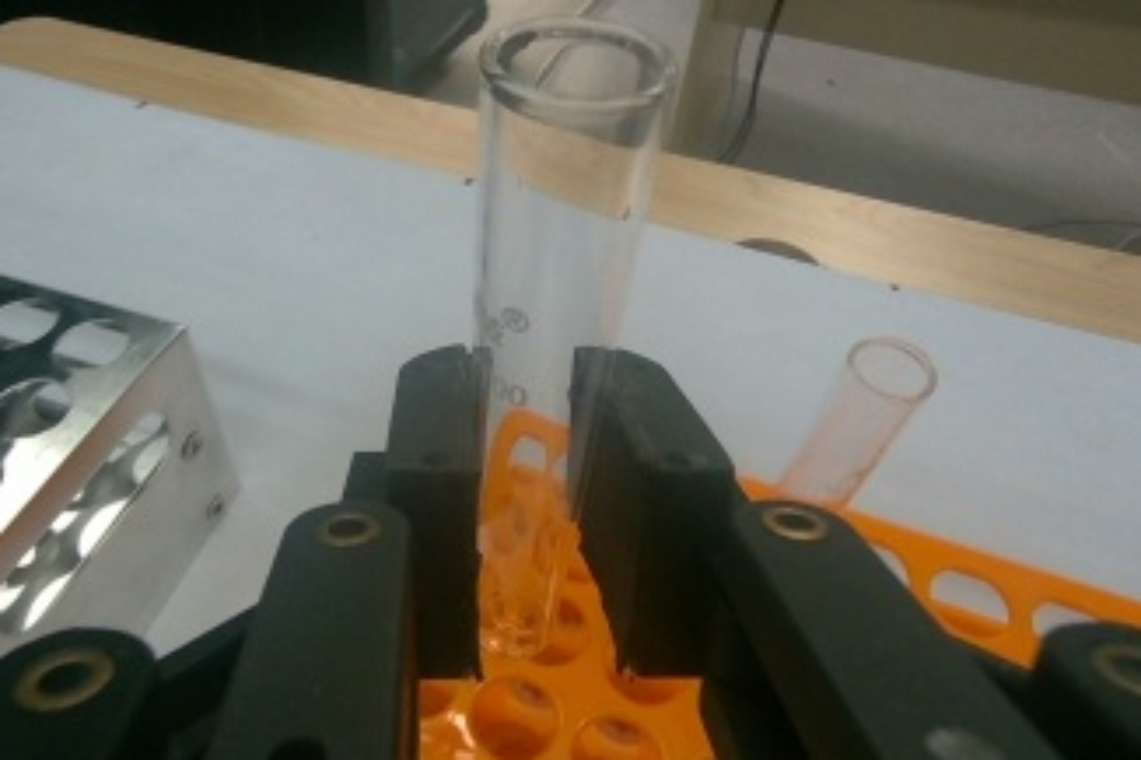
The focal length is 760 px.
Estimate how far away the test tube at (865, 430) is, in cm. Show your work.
Real span ≈ 1.3 cm
Edges: (827, 409), (891, 444)
Span in pixels = √((891 − 827)² + (444 − 409)²) = 73 px
Depth = focal length × real span / span in pixels = 760 × 1.3 / 73 = 13.5 cm
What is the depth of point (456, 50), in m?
1.898
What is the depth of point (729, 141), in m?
1.649
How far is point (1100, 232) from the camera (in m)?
1.525
